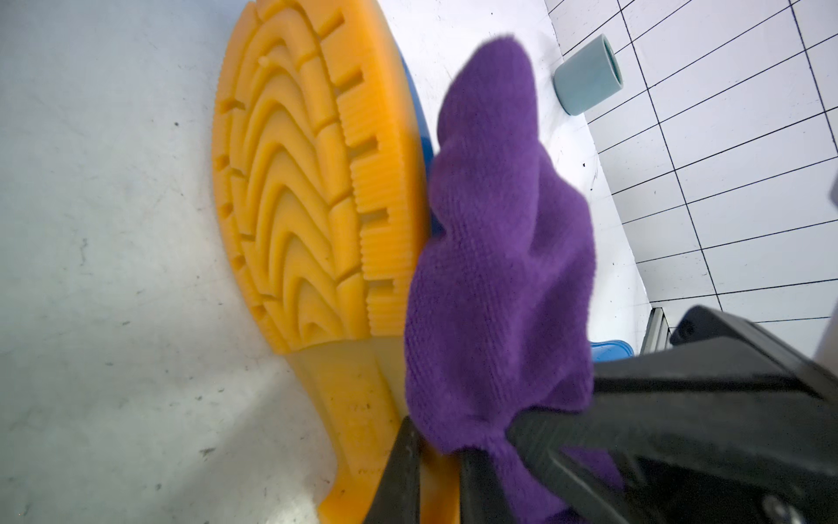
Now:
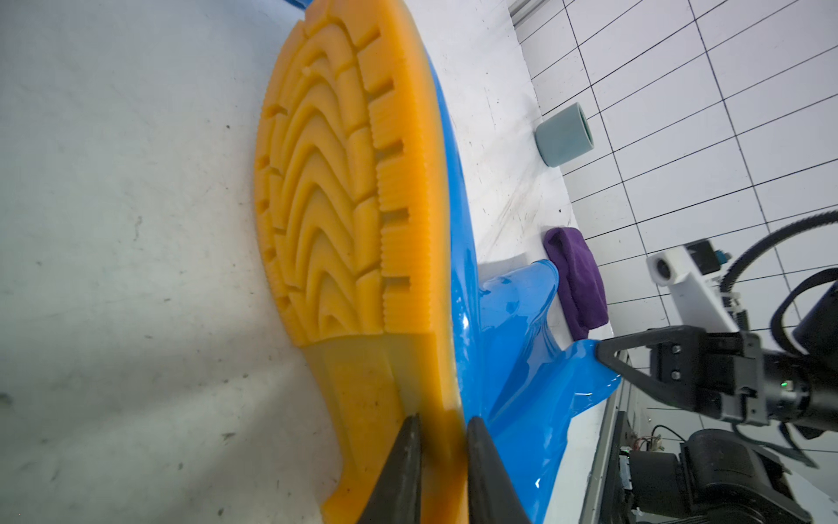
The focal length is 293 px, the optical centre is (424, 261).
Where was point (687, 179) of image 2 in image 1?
[739, 112]
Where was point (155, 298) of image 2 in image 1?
[111, 323]
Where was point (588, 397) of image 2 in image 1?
hidden
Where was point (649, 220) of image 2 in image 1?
[691, 165]
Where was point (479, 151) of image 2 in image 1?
hidden
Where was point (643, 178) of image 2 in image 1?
[685, 116]
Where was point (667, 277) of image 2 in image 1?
moved
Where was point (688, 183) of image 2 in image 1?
[741, 117]
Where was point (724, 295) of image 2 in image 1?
moved
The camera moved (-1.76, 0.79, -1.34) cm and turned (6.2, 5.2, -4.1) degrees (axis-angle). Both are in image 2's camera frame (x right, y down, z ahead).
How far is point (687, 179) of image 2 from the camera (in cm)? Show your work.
Match in image 1: (739, 112)
Lens distortion: small
Corrected for the turn = (739, 112) rotated by (-6.2, -5.2, 4.1) degrees = (683, 179)
Disparity in x = 683 − 687 = -4 px, too small to triangulate
Depth ≈ 53.5 cm
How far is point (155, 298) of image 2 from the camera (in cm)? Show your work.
Match in image 1: (111, 323)
Lens distortion: small
Corrected for the turn = (111, 323) rotated by (-6.2, -5.2, 4.1) degrees = (32, 339)
Disparity in x = 32 − 155 = -123 px
Pixels from centre = 32 − 424 = -392 px
Depth = (focal length × move right − pixels from centre × move ahead) ÷ disparity = (293 × (-1.76) − (-392) × (-1.34)) ÷ (-123) = (-515.68 − 525.28) ÷ (-123) = -1040.96 ÷ (-123) = 8.5 cm
